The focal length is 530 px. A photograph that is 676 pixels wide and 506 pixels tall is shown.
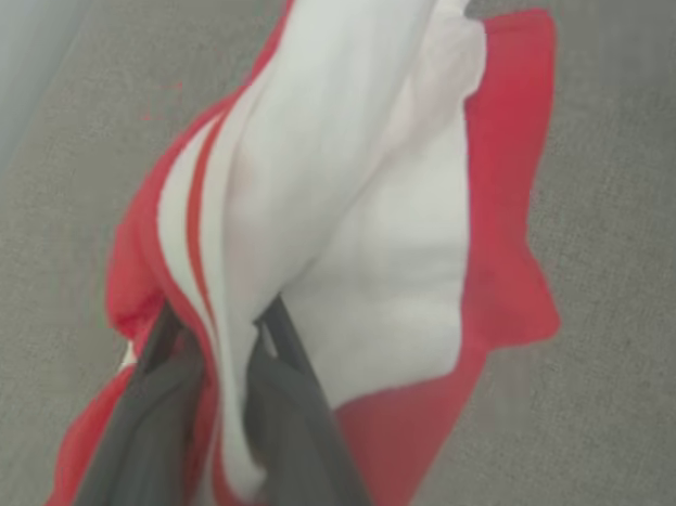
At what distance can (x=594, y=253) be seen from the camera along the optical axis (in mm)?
286

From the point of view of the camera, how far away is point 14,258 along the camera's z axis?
291 mm

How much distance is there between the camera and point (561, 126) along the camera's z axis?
30.1cm

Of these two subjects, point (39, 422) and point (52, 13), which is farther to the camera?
point (52, 13)

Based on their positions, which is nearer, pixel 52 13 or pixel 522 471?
pixel 522 471

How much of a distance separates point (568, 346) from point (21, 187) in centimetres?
32.1

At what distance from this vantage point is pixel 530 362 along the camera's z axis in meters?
0.27

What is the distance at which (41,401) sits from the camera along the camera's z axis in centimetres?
26.3

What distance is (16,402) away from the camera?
0.26 metres

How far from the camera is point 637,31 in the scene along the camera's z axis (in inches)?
12.71

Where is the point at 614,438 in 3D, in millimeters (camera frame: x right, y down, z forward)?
(126, 86, 266)

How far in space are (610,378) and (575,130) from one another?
0.422 ft

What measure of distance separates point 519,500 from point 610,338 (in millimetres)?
89

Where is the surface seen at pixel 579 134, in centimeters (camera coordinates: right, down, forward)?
(12.6, -6.3, 30.2)

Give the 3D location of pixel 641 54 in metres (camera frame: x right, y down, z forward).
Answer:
(0.166, -0.110, 0.319)

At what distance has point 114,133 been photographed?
30.9 centimetres

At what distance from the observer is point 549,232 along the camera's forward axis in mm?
287

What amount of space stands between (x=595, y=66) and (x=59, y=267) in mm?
322

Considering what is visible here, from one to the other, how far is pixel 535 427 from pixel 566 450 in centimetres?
1.7

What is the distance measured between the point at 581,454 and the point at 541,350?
4.9cm
